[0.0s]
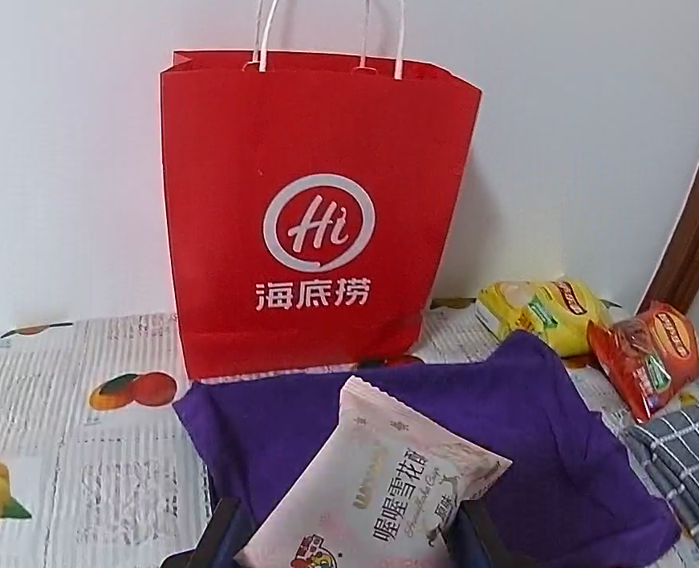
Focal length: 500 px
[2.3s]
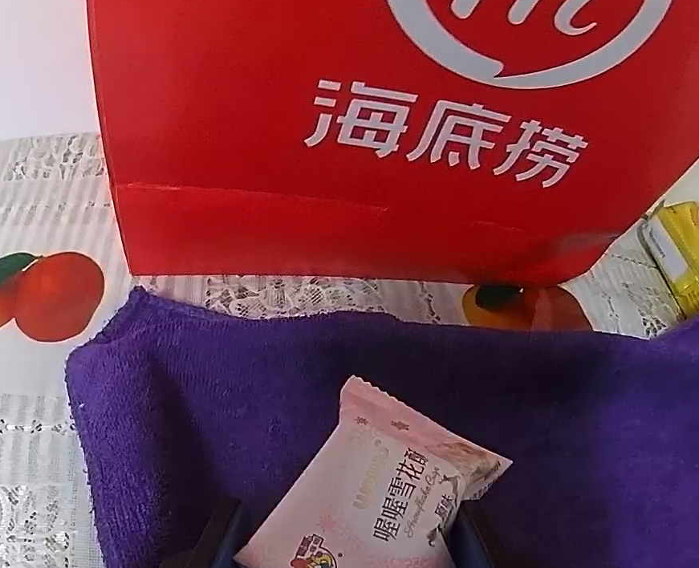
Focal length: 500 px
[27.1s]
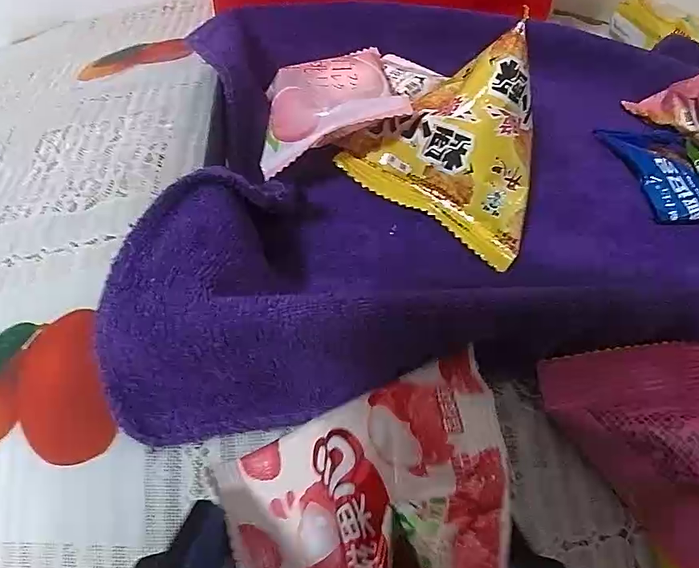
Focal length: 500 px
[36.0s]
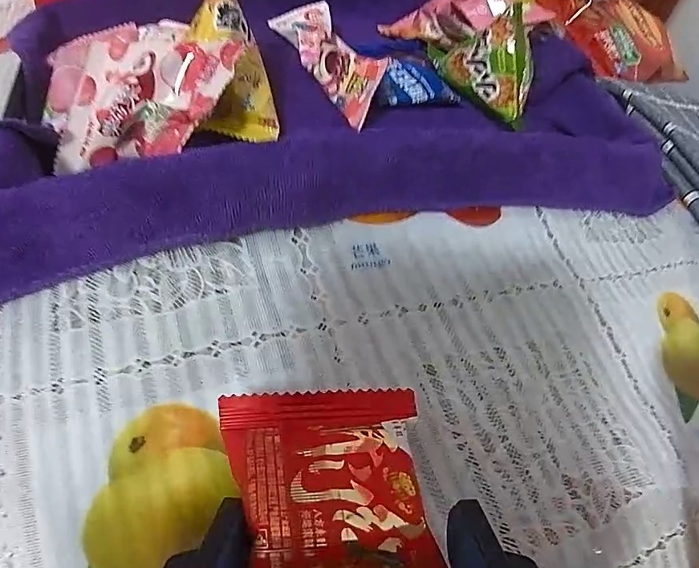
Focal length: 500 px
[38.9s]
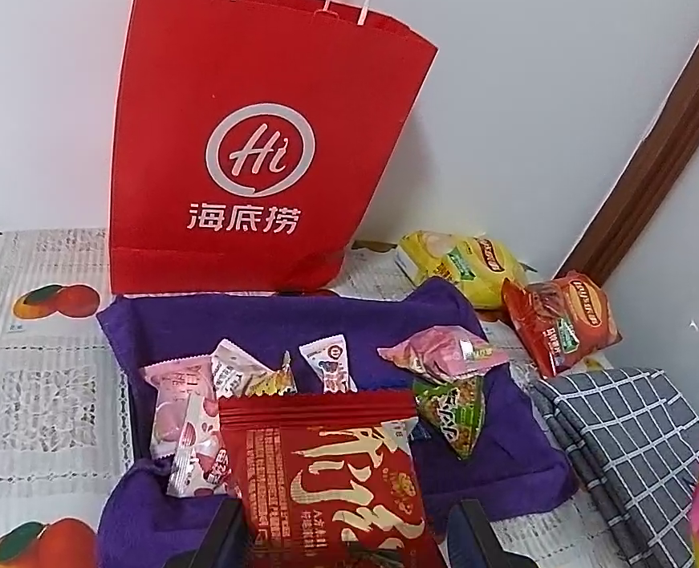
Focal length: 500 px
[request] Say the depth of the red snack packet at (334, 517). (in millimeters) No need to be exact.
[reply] 103
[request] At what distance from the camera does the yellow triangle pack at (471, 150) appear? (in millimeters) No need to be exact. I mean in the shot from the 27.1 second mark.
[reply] 160
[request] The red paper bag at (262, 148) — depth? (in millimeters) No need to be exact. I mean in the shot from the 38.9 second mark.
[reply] 375
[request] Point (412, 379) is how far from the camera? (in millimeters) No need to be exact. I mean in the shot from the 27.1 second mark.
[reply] 119
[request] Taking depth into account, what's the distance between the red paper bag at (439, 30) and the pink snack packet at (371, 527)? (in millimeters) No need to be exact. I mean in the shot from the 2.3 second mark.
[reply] 128
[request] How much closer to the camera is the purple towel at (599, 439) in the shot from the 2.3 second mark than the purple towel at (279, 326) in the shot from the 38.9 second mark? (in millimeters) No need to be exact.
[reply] 233
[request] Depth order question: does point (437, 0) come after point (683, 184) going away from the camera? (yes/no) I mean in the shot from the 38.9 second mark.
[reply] No
